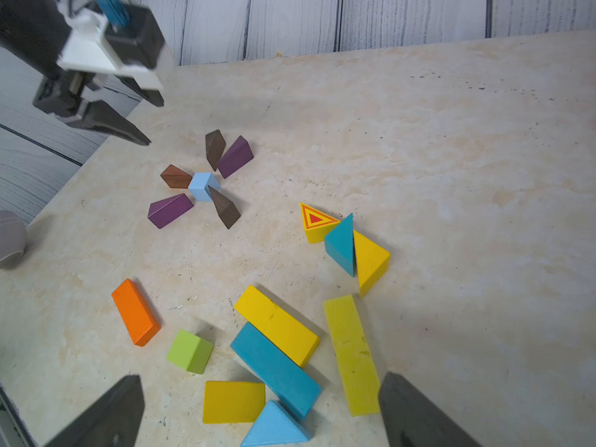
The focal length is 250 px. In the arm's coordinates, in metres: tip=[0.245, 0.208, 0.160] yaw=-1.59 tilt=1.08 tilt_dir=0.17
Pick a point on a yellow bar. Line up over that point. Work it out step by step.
Yellow bar: at (276, 325)
Spot straight below the gripper: (318, 399)
Error right in the picture ≈ -0.033 m
Error up in the picture ≈ 0.057 m
Picture right, in the arm's axes = (cos(yaw), sin(yaw)) = (cos(-1.59), sin(-1.59)) = (-0.019, -1.000)
Picture up, in the arm's axes = (-sin(yaw), cos(yaw)) = (1.000, -0.019)
Move = error right × picture right + error up × picture up = -0.033 × (-0.019, -1.000) + 0.057 × (1.000, -0.019) = (0.058, 0.032) m
New position = tip + move = (0.245, 0.208) + (0.058, 0.032) = (0.303, 0.240) m
Distance to move = √(0.058² + 0.032²) = 0.066 m
Lined up before the move (within 0.02 m)? 0.066 ≥ 0.02, so no
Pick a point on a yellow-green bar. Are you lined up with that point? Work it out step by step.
Yellow-green bar: at (351, 354)
Spot straight below the gripper: (318, 399)
Error right in the picture ≈ 0.031 m
Error up in the picture ≈ 0.031 m
Picture right, in the arm's axes = (cos(yaw), sin(yaw)) = (cos(-1.59), sin(-1.59)) = (-0.019, -1.000)
Picture up, in the arm's axes = (-sin(yaw), cos(yaw)) = (1.000, -0.019)
Move = error right × picture right + error up × picture up = 0.031 × (-0.019, -1.000) + 0.031 × (1.000, -0.019) = (0.030, -0.032) m
New position = tip + move = (0.245, 0.208) + (0.030, -0.032) = (0.275, 0.176) m
Distance to move = √(0.030² + (-0.032)²) = 0.044 m
Lined up (within 0.02 m)? 0.044 ≥ 0.02, so no
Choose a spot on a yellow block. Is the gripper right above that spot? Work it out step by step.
Yellow block: at (234, 400)
Spot straight below the gripper: (318, 399)
Error right in the picture ≈ -0.069 m
Error up in the picture ≈ 0.000 m
Picture right, in the arm's axes = (cos(yaw), sin(yaw)) = (cos(-1.59), sin(-1.59)) = (-0.019, -1.000)
Picture up, in the arm's axes = (-sin(yaw), cos(yaw)) = (1.000, -0.019)
Move = error right × picture right + error up × picture up = -0.069 × (-0.019, -1.000) + 0.000 × (1.000, -0.019) = (0.001, 0.069) m
New position = tip + move = (0.245, 0.208) + (0.001, 0.069) = (0.246, 0.277) m
Distance to move = √(0.001² + 0.069²) = 0.069 m
Lined up (within 0.02 m)? 0.069 ≥ 0.02, so no
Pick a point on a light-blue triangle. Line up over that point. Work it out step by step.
Light-blue triangle: at (274, 427)
Spot straight below the gripper: (318, 399)
Error right in the picture ≈ -0.033 m
Error up in the picture ≈ -0.018 m
Picture right, in the arm's axes = (cos(yaw), sin(yaw)) = (cos(-1.59), sin(-1.59)) = (-0.019, -1.000)
Picture up, in the arm's axes = (-sin(yaw), cos(yaw)) = (1.000, -0.019)
Move = error right × picture right + error up × picture up = -0.033 × (-0.019, -1.000) + (-0.018) × (1.000, -0.019) = (-0.017, 0.033) m
New position = tip + move = (0.245, 0.208) + (-0.017, 0.033) = (0.228, 0.241) m
Distance to move = √((-0.017)² + 0.033²) = 0.037 m
Lined up before the move (within 0.02 m)? 0.037 ≥ 0.02, so no
